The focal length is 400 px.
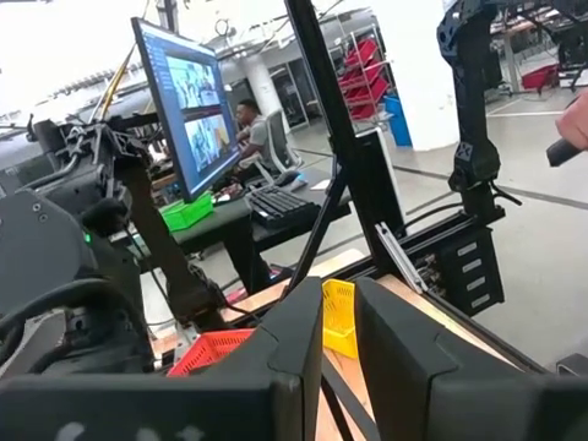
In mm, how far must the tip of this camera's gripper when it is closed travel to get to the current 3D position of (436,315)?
562

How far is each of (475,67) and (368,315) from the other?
0.76m

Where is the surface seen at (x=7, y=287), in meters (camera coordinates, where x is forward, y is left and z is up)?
(0.238, 0.171, -0.040)

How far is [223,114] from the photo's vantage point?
1.38 meters

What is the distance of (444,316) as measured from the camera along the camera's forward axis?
60.8cm

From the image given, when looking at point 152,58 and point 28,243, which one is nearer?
point 28,243

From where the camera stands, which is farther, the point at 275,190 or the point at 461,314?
the point at 275,190

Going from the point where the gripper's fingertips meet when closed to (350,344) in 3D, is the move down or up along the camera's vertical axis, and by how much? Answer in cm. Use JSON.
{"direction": "down", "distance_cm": 16.3}

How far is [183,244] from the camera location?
1077 mm

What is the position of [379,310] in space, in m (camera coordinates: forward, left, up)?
(0.082, -0.018, -0.019)

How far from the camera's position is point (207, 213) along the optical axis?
1200 millimetres

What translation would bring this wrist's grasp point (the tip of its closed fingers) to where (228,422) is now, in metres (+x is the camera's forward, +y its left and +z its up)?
(-0.073, 0.018, 0.002)

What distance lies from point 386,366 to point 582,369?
0.41 meters

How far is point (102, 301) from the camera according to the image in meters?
0.29

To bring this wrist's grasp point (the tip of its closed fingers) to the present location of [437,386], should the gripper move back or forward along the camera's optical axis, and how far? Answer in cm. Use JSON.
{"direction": "back", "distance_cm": 5.3}

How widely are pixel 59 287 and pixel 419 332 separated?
23.8 cm

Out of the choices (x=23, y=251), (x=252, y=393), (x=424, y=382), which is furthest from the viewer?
(x=23, y=251)

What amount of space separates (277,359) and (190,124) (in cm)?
103.1

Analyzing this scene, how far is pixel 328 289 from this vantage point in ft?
2.38

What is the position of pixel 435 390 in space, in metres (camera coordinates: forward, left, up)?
(0.056, -0.020, -0.025)

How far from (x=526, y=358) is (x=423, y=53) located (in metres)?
4.11

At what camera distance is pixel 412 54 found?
13.226 feet

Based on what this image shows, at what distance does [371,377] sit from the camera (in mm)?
87

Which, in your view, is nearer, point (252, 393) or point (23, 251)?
point (252, 393)

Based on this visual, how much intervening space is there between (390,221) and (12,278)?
64.4 centimetres

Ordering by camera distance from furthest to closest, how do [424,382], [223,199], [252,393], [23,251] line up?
[223,199] → [23,251] → [424,382] → [252,393]

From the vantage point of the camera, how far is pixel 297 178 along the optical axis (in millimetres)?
1541
